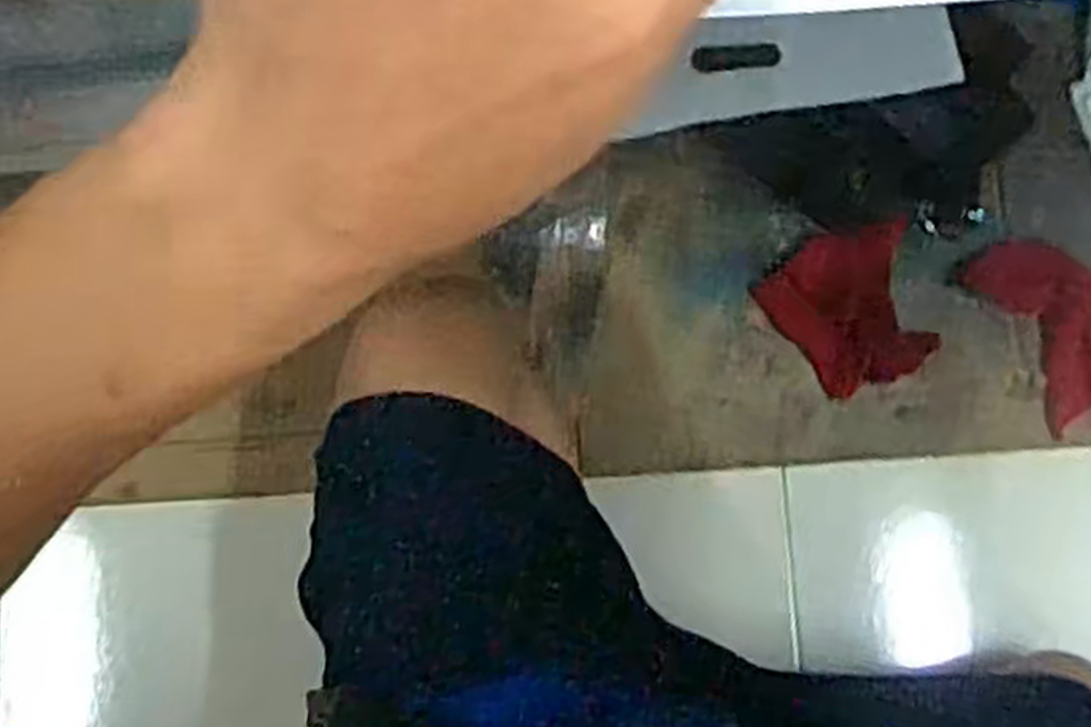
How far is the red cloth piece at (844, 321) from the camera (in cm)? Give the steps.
Edges: (750, 288), (905, 230)
Physical size ≈ 13.1 cm
Size in pixels = √((905 − 750)² + (288 − 230)²) = 165 px
Focal length ≈ 1180 px
Distance from the camera = focal length × physical size ÷ size in pixels = 1180 × 13.1 ÷ 165 = 93.7 cm
